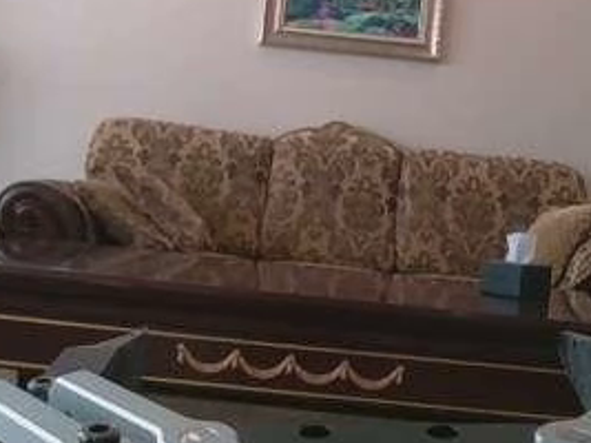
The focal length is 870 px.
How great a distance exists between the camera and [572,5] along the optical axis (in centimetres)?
359.3

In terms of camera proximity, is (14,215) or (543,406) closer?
(543,406)

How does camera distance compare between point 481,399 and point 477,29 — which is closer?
point 481,399

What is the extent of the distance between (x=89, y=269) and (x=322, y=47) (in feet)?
7.070

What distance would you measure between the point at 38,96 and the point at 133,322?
225.6 cm

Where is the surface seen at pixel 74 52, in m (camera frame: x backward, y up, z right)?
(-3.672, 0.727, -0.946)

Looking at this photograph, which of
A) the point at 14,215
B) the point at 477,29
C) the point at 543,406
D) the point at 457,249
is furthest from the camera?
the point at 477,29

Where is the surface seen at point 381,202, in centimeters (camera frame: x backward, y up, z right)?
(-335.2, 7.6, 33.4)

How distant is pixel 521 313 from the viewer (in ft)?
5.505

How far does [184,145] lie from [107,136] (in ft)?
1.016

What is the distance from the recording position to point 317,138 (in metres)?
3.426

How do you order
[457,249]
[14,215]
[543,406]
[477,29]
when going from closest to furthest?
1. [543,406]
2. [14,215]
3. [457,249]
4. [477,29]

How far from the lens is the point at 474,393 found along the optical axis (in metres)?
1.666

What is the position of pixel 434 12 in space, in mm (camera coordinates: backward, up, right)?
(-3604, 889, 591)

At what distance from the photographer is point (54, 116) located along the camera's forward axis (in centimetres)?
368.2

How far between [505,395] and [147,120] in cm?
215.8

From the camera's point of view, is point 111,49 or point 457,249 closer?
point 457,249

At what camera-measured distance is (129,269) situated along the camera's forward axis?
1.848m

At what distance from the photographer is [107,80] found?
12.040 feet

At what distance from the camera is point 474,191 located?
331.1 cm

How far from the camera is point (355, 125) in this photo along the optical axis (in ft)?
11.934

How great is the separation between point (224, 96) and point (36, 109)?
806 mm

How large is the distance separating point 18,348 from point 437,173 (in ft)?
6.616
